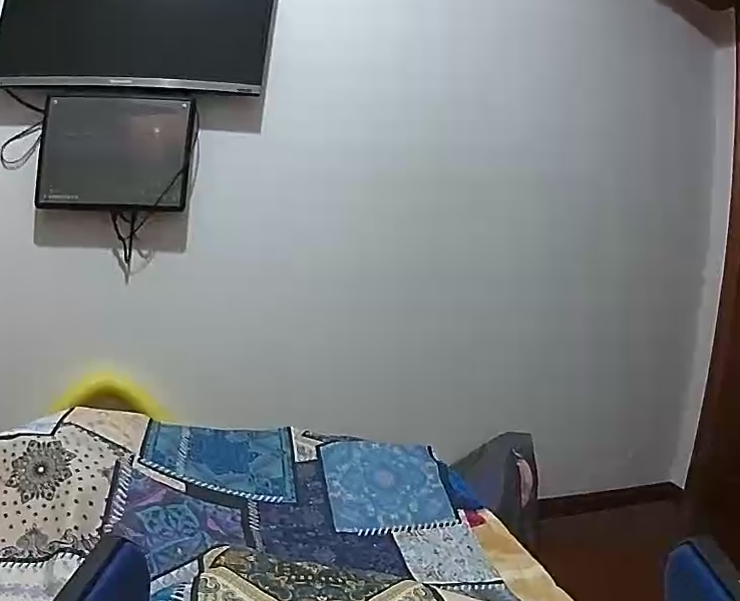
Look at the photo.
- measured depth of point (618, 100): 1.88 m
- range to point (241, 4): 1.44 m
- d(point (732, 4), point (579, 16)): 0.74 m
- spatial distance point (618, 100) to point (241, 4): 1.24 m
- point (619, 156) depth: 1.91 m
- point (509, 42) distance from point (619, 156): 0.53 m
